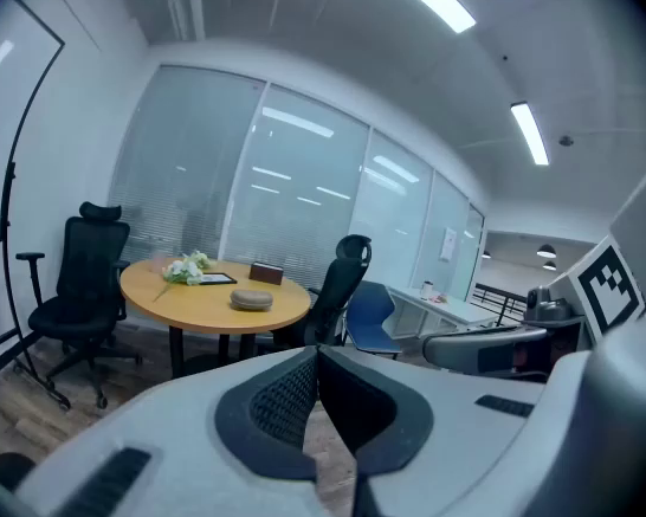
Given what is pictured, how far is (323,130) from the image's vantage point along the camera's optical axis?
142.7cm

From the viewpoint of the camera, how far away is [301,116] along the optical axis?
1.328 metres

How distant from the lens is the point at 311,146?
1416 millimetres

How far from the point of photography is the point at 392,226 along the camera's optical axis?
189.0cm

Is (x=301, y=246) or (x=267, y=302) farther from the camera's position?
(x=301, y=246)

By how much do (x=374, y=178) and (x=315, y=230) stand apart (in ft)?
2.732

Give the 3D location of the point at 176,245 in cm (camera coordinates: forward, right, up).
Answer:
(114.6, -114.3, 10.3)

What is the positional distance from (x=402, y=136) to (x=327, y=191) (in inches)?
48.39

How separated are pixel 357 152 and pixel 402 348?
233.3 centimetres

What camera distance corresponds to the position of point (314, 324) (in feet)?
3.350

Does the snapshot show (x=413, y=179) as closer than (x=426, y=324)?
Yes

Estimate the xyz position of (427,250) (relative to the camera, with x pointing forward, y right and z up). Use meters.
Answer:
(2.192, 1.379, 0.108)

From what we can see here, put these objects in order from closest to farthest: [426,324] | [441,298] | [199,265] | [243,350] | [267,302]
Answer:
[267,302] → [243,350] → [199,265] → [441,298] → [426,324]

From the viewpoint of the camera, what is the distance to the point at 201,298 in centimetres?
59.2

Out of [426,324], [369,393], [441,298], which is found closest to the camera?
[369,393]

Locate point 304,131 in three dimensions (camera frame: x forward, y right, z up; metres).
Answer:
(1.367, -0.147, 1.113)

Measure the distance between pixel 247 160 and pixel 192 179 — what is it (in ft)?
1.527

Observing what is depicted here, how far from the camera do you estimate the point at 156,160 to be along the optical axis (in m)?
0.956

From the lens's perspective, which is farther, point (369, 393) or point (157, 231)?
point (157, 231)

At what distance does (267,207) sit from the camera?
1381 millimetres

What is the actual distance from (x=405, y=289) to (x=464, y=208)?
1819mm

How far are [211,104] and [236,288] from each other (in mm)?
1510

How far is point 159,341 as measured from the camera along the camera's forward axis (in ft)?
3.483
